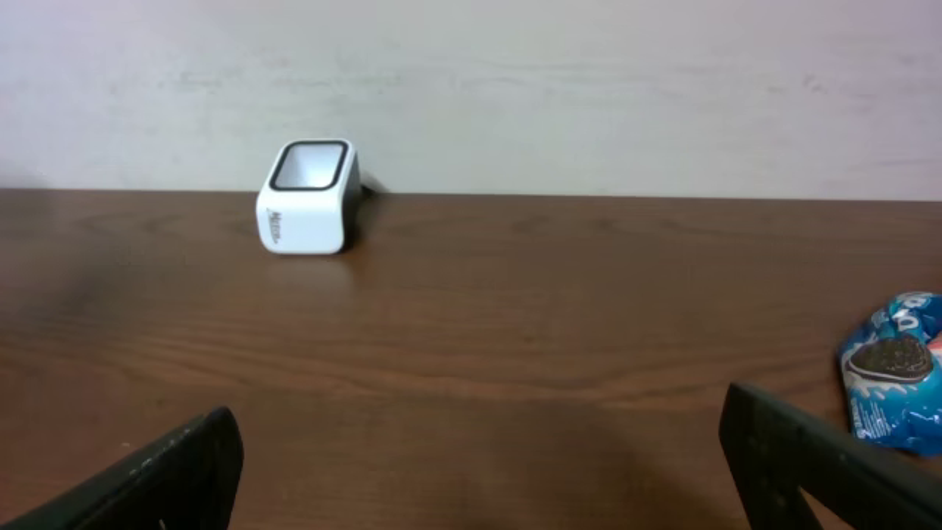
Compute the lateral displacement of the blue cookie packet at (891, 352) from the center of the fingertips. Tell me briefly.

Close to 26.6 cm right.

Along the gripper's pointing direction, how far is the fingertip plane from the blue cookie packet at (891, 352)? Tell me briefly.

Close to 17.8 cm.

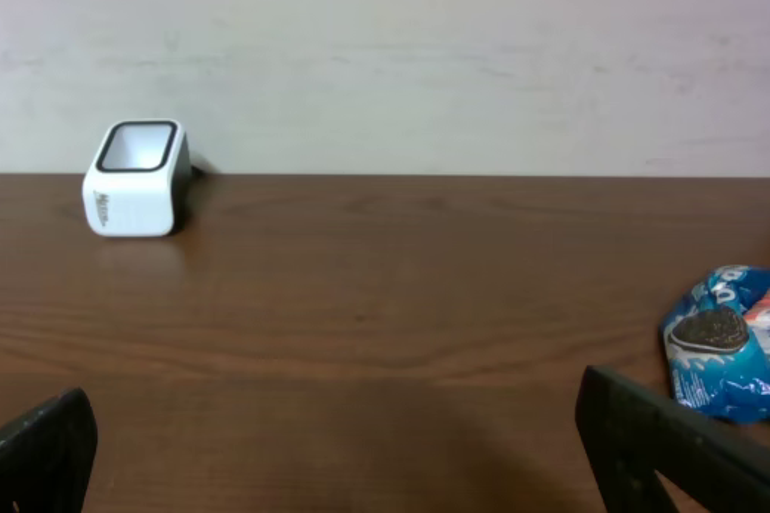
Compute the lateral displacement of the blue packet at (729, 386) from the center of the fingertips. Tell me briefly.

Close to 23.7 cm right.

Along the gripper's pointing direction, how far is the fingertip plane from the blue packet at (729, 386)? Tell me briefly.

Close to 14.8 cm.

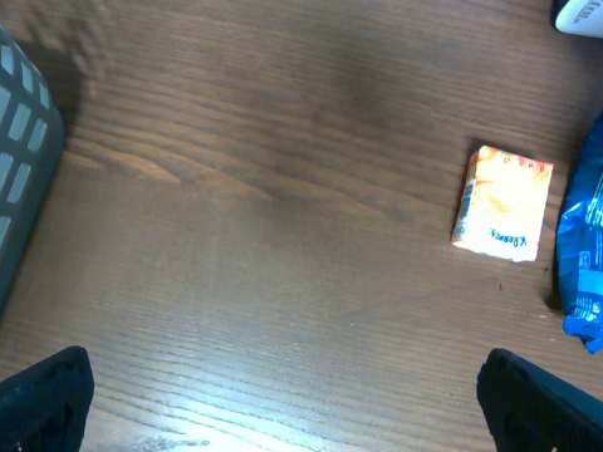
Compute the lateral displacement of the blue packet at (599, 246) from the center of the fingertips. Tell me briefly.

Close to 22.8 cm right.

Along the gripper's pointing direction, how far is the fingertip plane from the blue packet at (599, 246)? Tell me briefly.

Close to 18.6 cm.

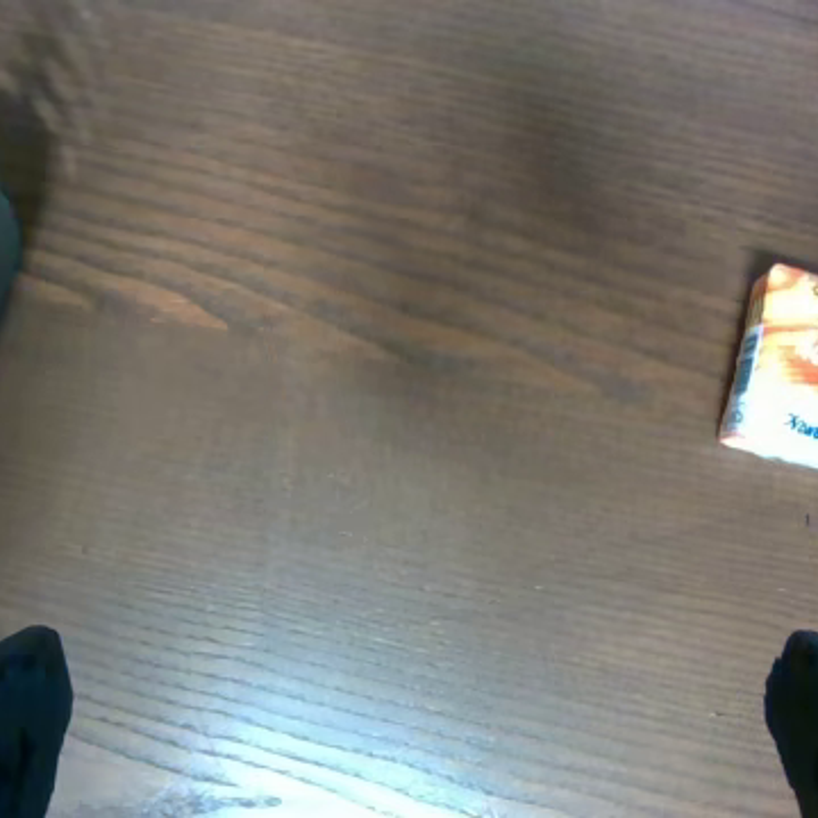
Compute the lateral displacement of the orange packet at (805, 401) from the center of the fingertips. Tell me briefly.

Close to 15.6 cm right.

Along the gripper's pointing direction, how far is the fingertip plane from the orange packet at (805, 401)? Tell me briefly.

Close to 19.5 cm.

